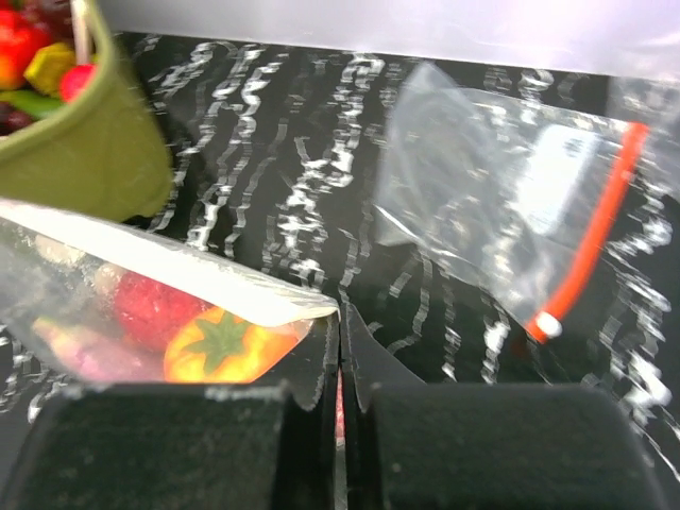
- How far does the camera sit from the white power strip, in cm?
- not in this picture
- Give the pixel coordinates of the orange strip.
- (596, 228)
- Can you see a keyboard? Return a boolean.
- false
